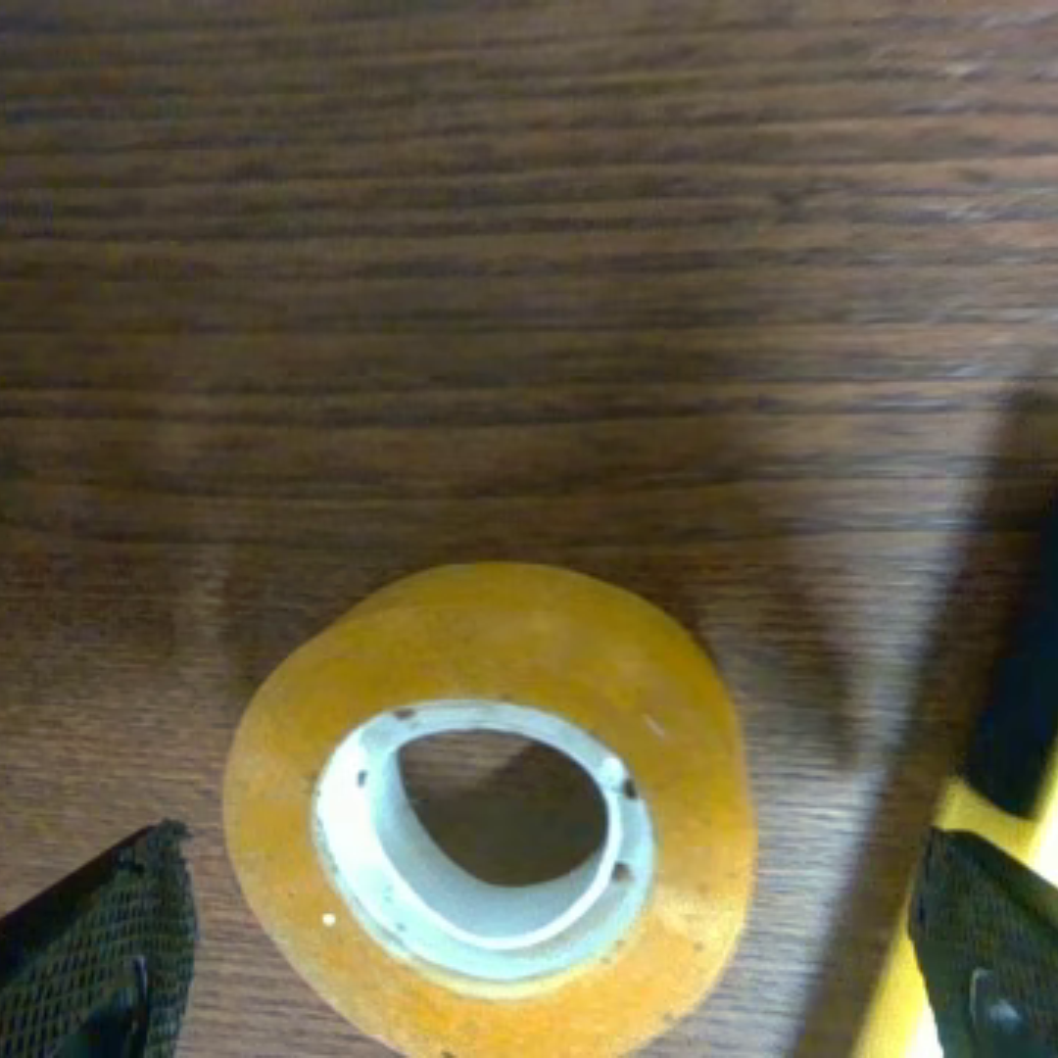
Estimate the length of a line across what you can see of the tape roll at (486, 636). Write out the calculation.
True span ≈ 5.6 cm
Edges: (224, 809), (750, 809)
Span in pixels = 750 - 224 = 526 px
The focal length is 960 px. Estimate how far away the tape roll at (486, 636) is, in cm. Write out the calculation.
Depth = focal length * true span / span in pixels = 960 * 5.6 / 526 = 10.2 cm
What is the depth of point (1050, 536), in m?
0.102
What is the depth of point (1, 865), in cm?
13.0
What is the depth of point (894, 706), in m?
0.109
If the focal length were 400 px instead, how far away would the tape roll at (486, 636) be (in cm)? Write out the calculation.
Depth = focal length * true span / span in pixels = 400 * 5.6 / 526 = 4.3 cm
